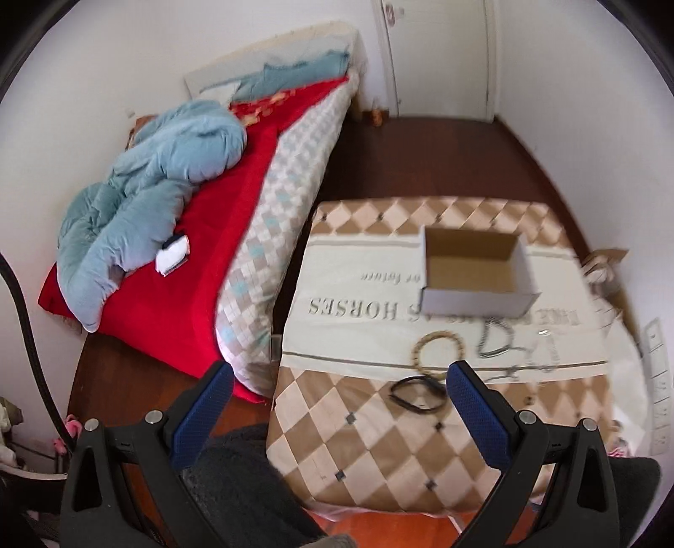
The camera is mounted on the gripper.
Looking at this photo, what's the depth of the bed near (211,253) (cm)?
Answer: Depth: 47.9 cm.
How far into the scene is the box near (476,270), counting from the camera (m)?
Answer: The camera is 0.404 m from the box near (476,270).
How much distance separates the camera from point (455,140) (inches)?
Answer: Roughly 58.5 in from the viewpoint.
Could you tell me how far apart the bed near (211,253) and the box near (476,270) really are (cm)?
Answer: roughly 50.6 cm
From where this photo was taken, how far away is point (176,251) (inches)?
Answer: The depth is 18.9 in.
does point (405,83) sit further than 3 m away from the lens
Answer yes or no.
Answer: No.
